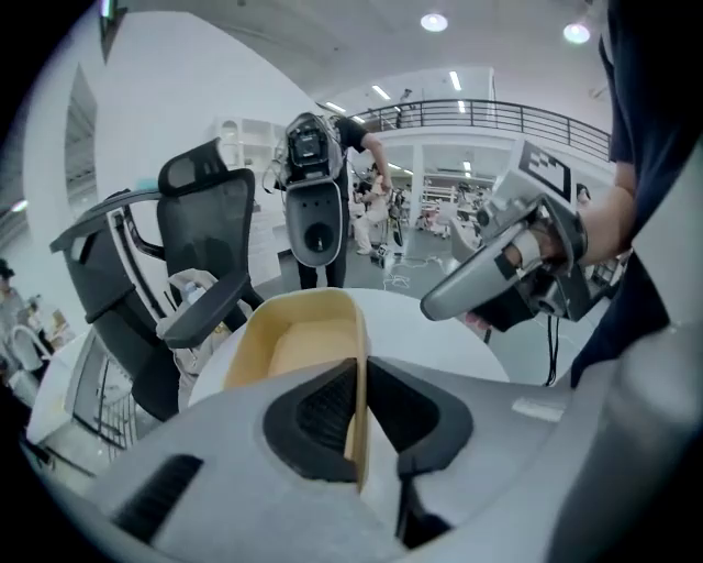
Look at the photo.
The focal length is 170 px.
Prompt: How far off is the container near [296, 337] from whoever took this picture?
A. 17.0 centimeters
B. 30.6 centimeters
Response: A

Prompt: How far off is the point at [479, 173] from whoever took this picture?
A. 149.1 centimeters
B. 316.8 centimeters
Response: B

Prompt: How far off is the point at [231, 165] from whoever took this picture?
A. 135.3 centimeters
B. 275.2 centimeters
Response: A

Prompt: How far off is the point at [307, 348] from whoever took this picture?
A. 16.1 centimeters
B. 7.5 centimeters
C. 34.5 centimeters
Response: A

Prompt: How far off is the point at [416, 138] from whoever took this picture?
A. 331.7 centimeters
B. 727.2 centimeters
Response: A

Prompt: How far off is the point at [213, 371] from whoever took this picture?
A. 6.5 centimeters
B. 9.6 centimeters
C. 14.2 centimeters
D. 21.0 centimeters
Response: D

